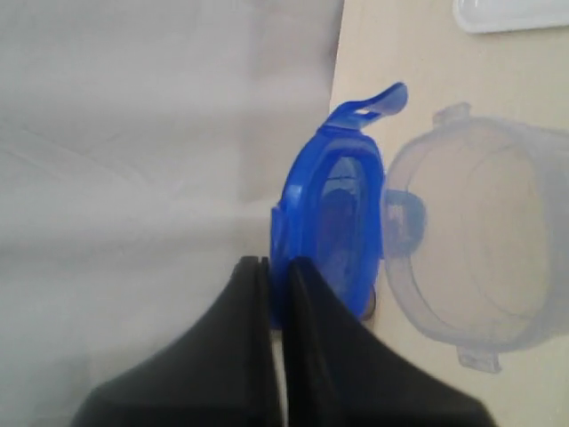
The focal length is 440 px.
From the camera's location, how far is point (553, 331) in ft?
0.950

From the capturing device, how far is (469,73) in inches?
14.03

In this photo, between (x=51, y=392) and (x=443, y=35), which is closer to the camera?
(x=443, y=35)

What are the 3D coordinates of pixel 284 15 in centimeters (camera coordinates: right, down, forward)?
(0.2, -21.4, 52.9)

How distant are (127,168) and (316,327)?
1.562ft

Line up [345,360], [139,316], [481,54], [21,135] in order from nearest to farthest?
[345,360] → [481,54] → [21,135] → [139,316]

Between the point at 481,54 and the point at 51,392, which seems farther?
the point at 51,392

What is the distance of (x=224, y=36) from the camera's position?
512mm

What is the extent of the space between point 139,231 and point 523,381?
421 mm

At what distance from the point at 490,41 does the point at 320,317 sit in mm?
325

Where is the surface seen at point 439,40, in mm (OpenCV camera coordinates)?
(138, -135, 390)

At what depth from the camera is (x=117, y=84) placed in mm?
487

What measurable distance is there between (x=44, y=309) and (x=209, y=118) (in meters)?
0.296

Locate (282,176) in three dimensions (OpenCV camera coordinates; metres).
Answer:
(-0.001, -0.023, 0.583)

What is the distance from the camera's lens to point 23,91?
0.459 m

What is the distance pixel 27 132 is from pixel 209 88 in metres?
0.201

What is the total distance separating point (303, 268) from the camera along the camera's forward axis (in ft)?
0.365

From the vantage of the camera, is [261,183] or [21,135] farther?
[261,183]

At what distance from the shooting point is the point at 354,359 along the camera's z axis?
6.9 centimetres

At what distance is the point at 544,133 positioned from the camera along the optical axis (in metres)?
0.295

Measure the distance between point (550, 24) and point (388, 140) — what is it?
0.644 ft

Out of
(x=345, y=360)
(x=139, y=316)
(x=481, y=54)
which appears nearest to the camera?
(x=345, y=360)

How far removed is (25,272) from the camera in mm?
504
